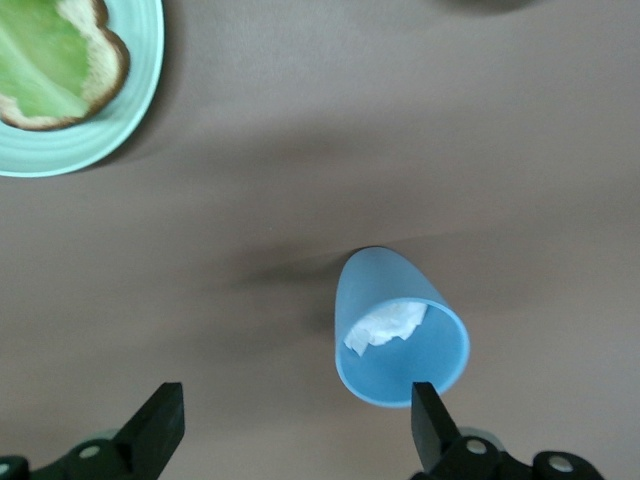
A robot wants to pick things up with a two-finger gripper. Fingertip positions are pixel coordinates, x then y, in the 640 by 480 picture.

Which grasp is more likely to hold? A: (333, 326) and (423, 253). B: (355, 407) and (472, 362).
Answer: A

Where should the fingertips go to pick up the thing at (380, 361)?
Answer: [[325, 311], [433, 271]]

